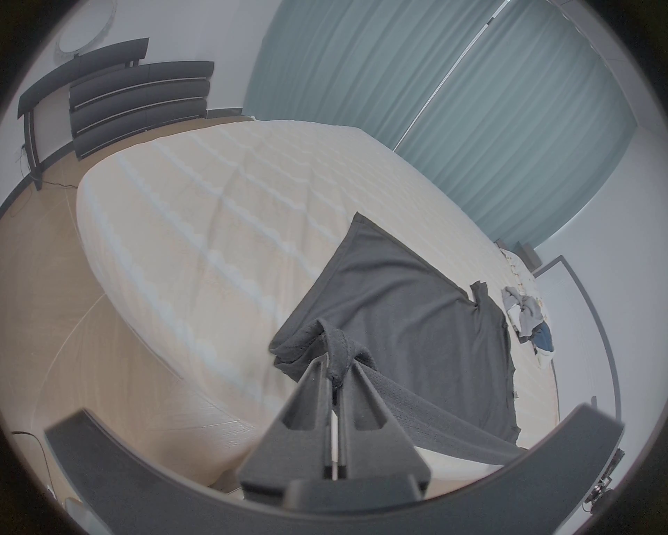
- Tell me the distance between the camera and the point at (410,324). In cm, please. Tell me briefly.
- Around 24.3 cm.
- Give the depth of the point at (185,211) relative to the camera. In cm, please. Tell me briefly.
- About 18.6 cm from the camera.
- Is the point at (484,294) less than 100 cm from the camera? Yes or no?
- Yes
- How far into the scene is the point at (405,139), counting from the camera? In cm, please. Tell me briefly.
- 121.0 cm from the camera.
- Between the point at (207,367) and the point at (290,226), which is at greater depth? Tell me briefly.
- The point at (290,226), I'd say.
